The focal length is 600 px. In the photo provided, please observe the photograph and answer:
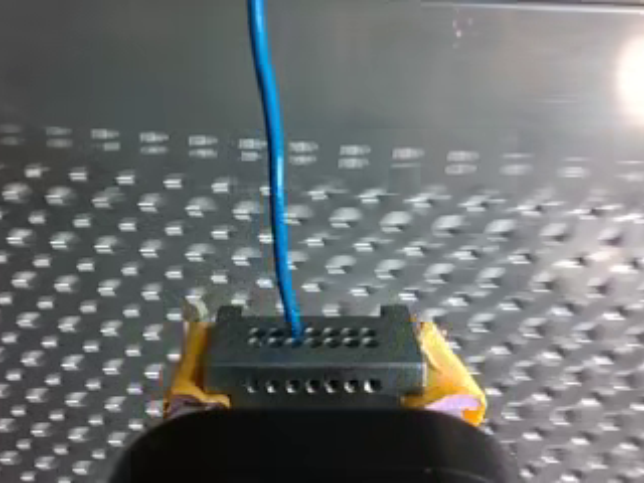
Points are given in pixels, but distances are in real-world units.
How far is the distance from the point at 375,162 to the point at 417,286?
5.4 cm

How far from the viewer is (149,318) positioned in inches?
10.49

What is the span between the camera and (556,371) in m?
0.25

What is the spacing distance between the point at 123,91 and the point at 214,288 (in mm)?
87

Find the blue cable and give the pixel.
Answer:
(270, 151)

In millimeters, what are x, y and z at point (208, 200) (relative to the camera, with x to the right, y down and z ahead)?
(-46, -17, 246)

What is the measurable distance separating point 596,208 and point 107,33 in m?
0.19

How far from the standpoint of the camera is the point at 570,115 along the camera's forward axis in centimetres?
22.0

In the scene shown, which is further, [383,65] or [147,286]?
[147,286]

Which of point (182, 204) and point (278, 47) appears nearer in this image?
point (278, 47)

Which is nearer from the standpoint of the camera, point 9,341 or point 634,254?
point 634,254

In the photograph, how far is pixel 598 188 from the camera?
0.23 m

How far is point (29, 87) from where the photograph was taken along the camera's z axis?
0.24m

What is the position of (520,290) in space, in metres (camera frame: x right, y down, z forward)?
(0.079, 0.020, 0.244)

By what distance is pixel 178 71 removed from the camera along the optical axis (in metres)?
0.23

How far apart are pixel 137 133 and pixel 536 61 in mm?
151

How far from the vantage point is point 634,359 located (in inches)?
9.76

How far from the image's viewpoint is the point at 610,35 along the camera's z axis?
8.29 inches
